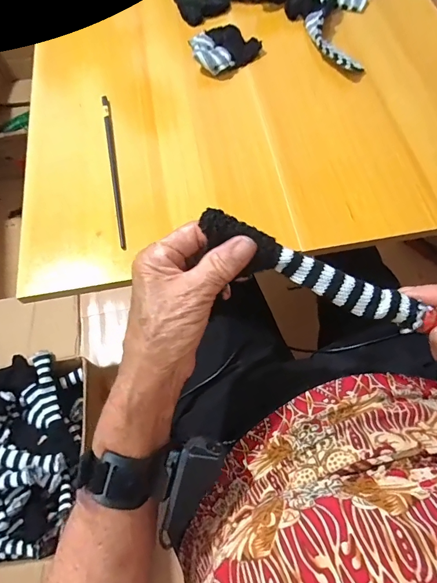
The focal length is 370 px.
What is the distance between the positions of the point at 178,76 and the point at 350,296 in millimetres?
424

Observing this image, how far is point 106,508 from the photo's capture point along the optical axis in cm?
24.4

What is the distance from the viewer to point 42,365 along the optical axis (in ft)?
1.935

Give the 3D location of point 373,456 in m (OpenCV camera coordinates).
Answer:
(0.103, 0.109, 0.246)

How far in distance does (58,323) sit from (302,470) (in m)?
0.524

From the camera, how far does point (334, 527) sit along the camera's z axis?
0.651 ft

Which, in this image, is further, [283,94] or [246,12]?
[246,12]

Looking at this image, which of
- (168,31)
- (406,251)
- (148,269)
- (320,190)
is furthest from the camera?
(406,251)

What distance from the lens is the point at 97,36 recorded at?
0.562m

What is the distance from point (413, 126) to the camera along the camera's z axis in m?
0.455

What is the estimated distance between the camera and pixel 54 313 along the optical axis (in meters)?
0.661

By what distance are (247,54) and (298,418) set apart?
49.0 centimetres

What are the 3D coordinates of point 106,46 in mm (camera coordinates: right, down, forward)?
(-166, -363, 548)

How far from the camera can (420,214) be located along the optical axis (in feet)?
1.315

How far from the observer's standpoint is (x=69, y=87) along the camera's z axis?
1.639ft

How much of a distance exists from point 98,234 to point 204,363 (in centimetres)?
18.4

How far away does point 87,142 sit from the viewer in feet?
1.506

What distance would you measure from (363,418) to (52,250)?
341mm

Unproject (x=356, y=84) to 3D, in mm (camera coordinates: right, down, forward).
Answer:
(186, -279, 499)

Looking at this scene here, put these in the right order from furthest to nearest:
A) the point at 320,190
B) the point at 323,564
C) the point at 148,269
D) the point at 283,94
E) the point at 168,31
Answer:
the point at 168,31 > the point at 283,94 > the point at 320,190 > the point at 148,269 > the point at 323,564

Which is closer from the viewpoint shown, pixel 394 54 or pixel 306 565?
pixel 306 565

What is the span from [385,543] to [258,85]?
1.704 ft

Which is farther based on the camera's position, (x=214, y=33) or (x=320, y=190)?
(x=214, y=33)
